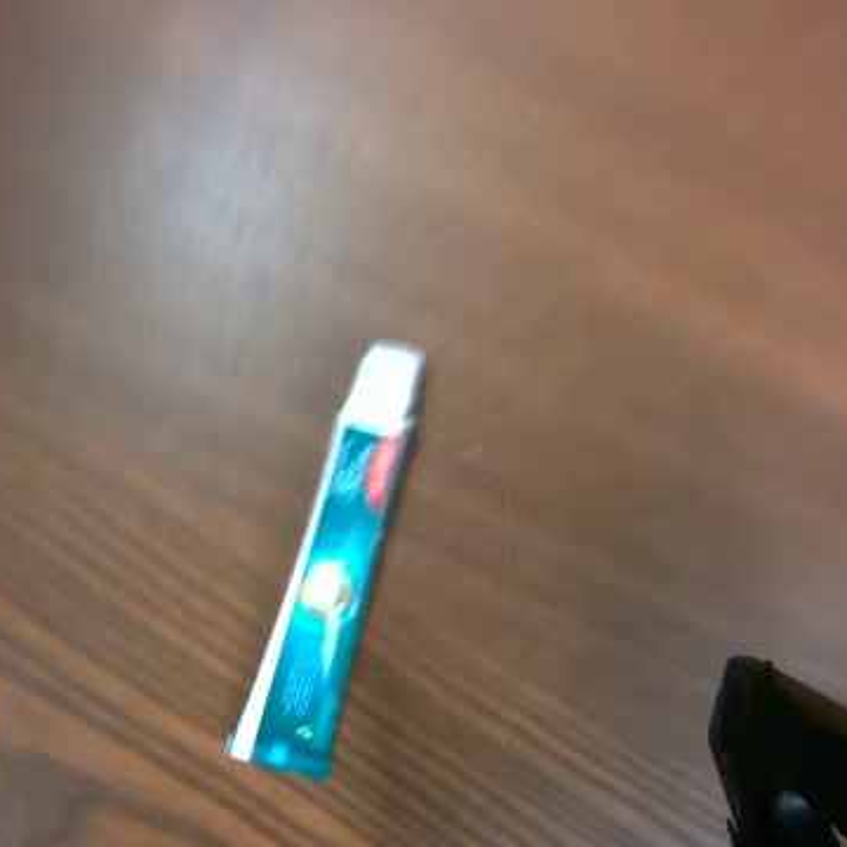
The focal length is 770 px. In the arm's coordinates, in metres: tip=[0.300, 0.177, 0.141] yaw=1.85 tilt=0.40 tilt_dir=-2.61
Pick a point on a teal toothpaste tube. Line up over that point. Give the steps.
Teal toothpaste tube: at (290, 716)
Going straight down, the gripper lands at: (397, 499)
Offset right in the image ~ -0.034 m
Offset up in the image ~ -0.071 m
Image right, in the arm's axes = (cos(yaw), sin(yaw)) = (cos(1.85), sin(1.85)) = (-0.276, 0.961)
Image up, in the arm's axes = (-sin(yaw), cos(yaw)) = (-0.961, -0.276)
Move = offset right * image right + offset up * image up = -0.034 * (-0.276, 0.961) + (-0.071) * (-0.961, -0.276) = (0.078, -0.013) m
Goal = tip + move = (0.300, 0.177) + (0.078, -0.013) = (0.378, 0.164) m
Length of the move = sqrt(0.078**2 + (-0.013)**2) = 0.079 m
Already lined up (within 0.02 m)? 0.079 >= 0.02, so no
